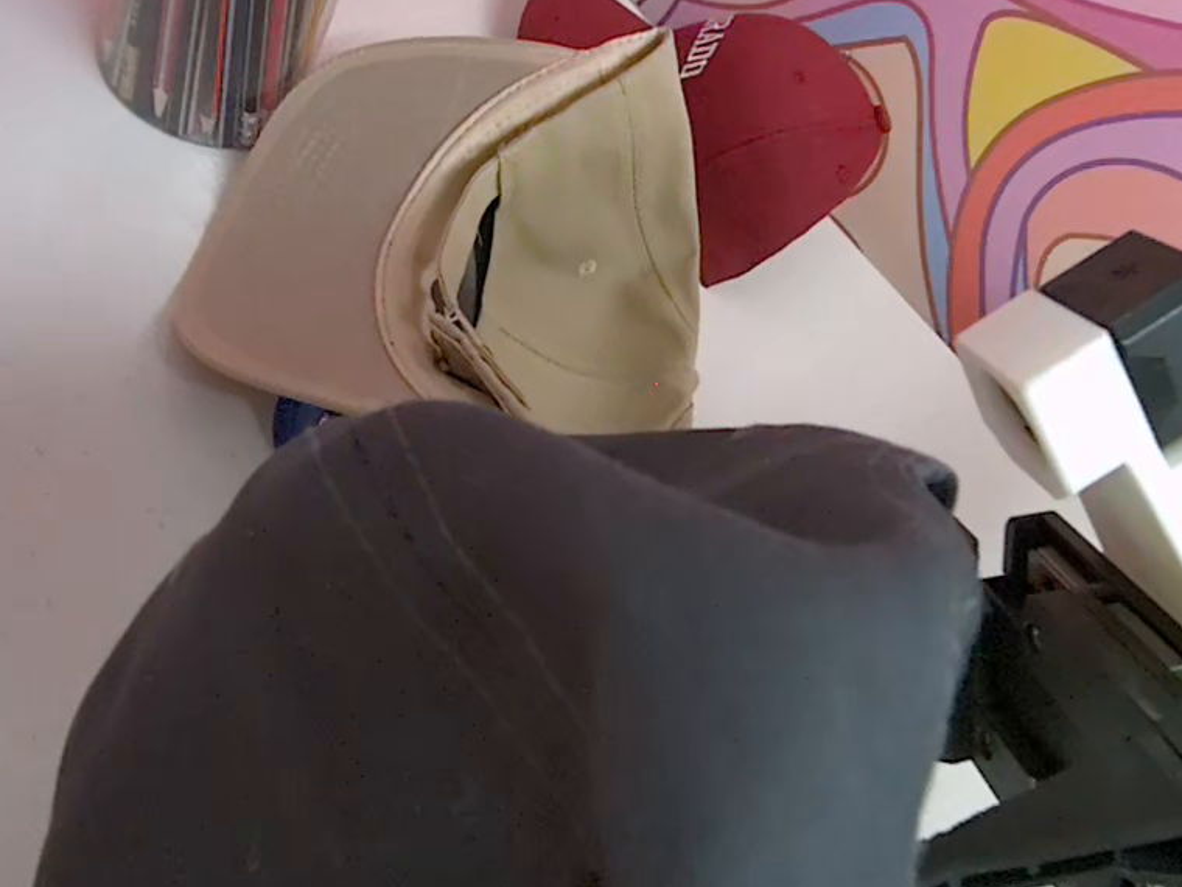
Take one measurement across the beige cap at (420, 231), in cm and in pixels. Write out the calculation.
Physical size ≈ 21.6 cm
Endpoints: (209, 231), (697, 231)
Size in pixels = 697 - 209 = 488 px
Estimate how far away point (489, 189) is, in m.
0.428
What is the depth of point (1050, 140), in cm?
68.0
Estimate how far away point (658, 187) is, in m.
0.482
